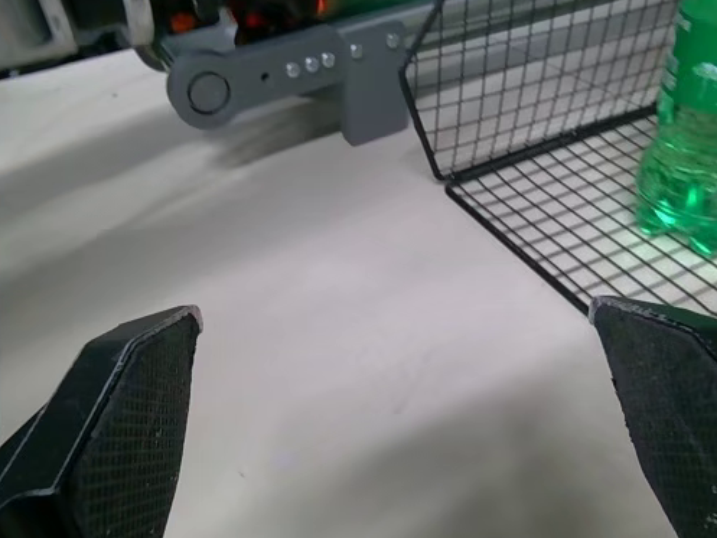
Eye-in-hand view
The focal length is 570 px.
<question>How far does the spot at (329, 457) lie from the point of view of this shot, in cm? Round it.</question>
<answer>19 cm</answer>
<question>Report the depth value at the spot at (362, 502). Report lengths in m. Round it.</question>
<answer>0.18 m</answer>
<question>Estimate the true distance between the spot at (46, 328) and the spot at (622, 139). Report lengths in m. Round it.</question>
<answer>0.33 m</answer>
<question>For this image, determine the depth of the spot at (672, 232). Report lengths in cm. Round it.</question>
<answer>27 cm</answer>
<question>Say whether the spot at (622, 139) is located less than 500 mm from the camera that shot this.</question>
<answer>Yes</answer>
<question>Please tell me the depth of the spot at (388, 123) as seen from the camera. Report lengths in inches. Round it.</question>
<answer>14 in</answer>
